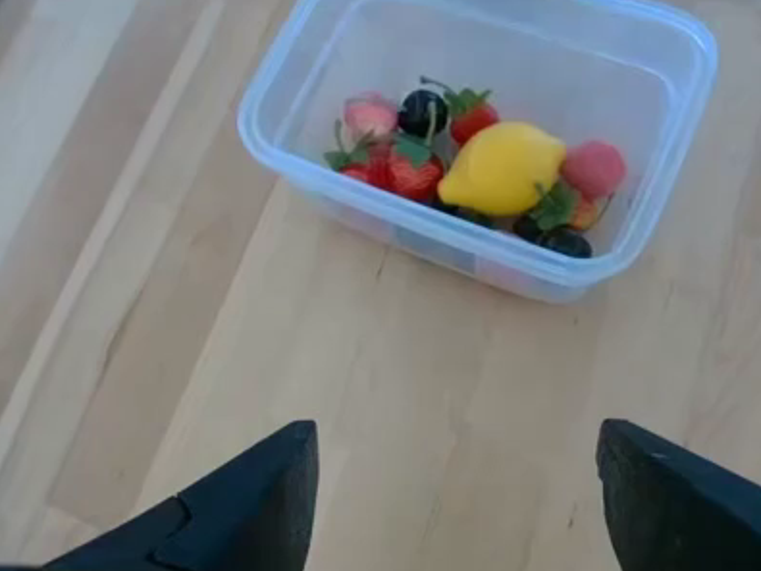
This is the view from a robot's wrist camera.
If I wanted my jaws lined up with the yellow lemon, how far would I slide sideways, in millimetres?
Should be 46 mm right.
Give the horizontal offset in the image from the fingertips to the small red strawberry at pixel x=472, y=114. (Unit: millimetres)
Probably 34 mm right.
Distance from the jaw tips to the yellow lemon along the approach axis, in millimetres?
About 210 mm, forward only.
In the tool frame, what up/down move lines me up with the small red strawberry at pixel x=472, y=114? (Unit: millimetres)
Move 56 mm up.
